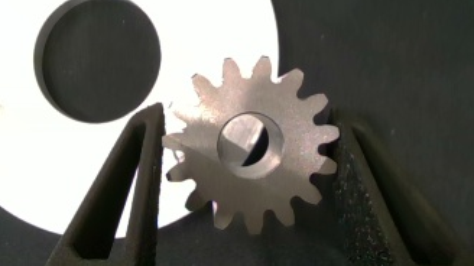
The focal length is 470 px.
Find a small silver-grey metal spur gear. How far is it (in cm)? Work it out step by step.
Pixel: (268, 120)
Edges: (214, 217), (291, 71)
Size in the image = sqrt((291 - 214)**2 + (217 - 71)**2) = 165 px
Physical size ~ 3.8 cm
Depth = focal length * physical size / size in the image = 470 * 3.8 / 165 = 10.8 cm
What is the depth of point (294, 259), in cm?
17.6
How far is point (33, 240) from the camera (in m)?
0.186
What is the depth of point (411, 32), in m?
0.173
